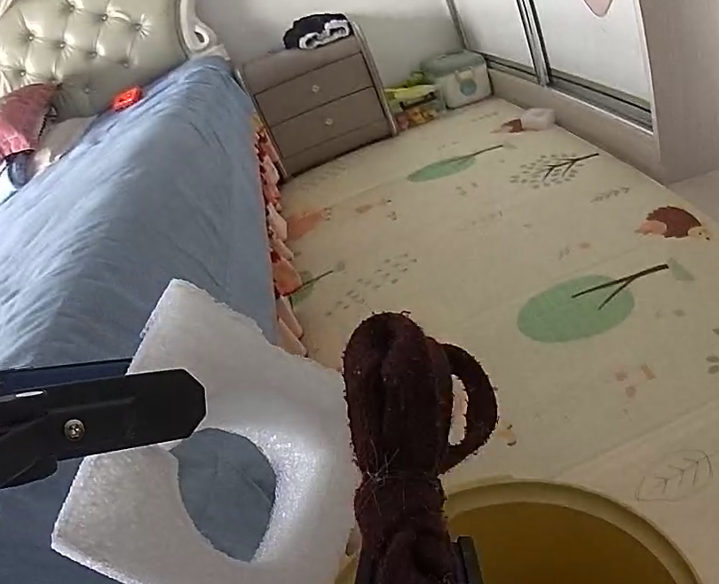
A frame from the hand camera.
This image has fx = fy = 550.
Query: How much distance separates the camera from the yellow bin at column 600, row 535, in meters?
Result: 0.336
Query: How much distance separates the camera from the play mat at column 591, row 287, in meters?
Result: 0.908
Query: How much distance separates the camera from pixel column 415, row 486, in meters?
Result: 0.106
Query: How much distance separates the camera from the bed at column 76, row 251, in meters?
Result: 0.425
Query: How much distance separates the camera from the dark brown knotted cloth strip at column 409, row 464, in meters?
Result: 0.109
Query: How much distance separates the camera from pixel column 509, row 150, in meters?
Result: 1.482
